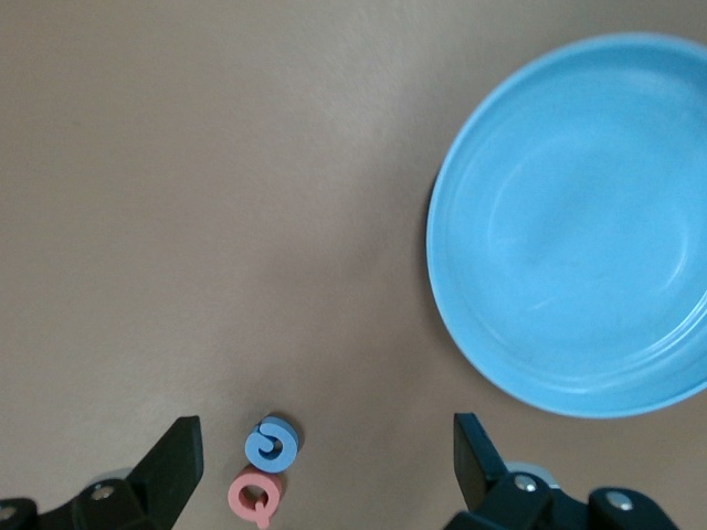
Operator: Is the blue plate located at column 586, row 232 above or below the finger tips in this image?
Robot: above
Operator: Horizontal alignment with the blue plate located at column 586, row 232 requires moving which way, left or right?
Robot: right
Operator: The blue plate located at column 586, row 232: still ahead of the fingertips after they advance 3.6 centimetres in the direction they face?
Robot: yes
